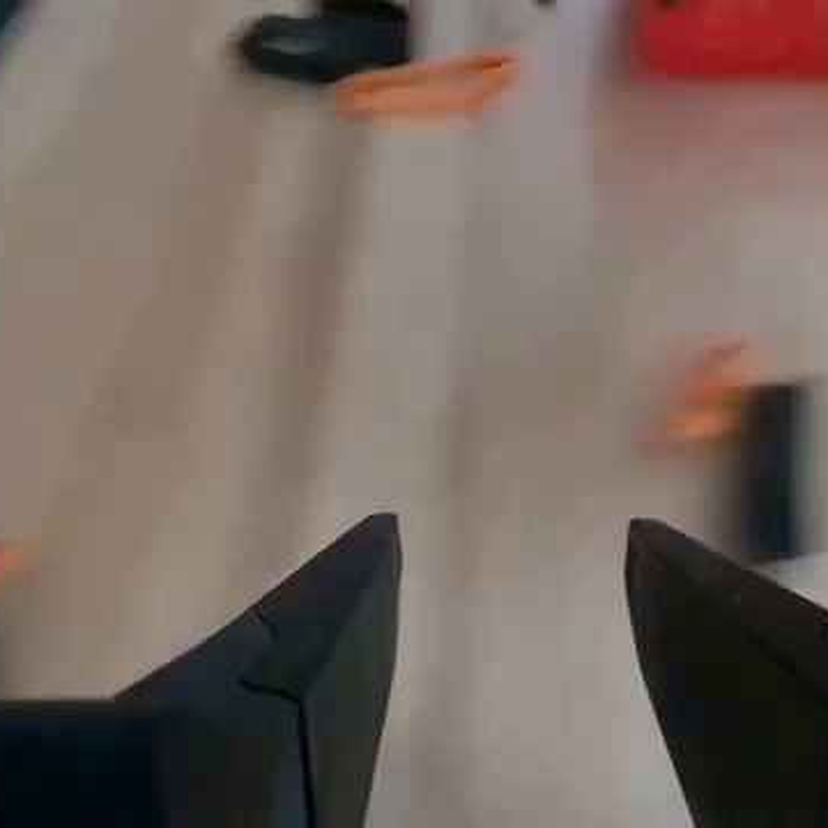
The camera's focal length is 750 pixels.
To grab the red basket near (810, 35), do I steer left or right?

Right

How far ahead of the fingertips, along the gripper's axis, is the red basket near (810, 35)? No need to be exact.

0.24 meters

